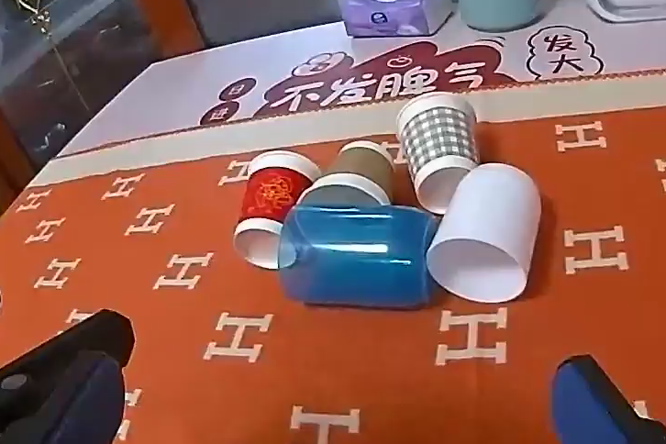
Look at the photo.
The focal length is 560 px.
Is the white cup at [478, 259]'s width under 4 centimeters?
(A) No
(B) Yes
=> A
gripper aperture needed for the blue cup at [336, 254]?
(A) 11.7 centimeters
(B) 7.1 centimeters
(C) 19.2 centimeters
=> B
Say which is more distant from the camera: the white cup at [478, 259] or the red paper cup at [279, 175].
(A) the red paper cup
(B) the white cup
=> A
How far away does the blue cup at [336, 254] sit from the point where this was shot?
(A) 64.9 centimeters
(B) 23.6 centimeters
(C) 39.1 centimeters
=> C
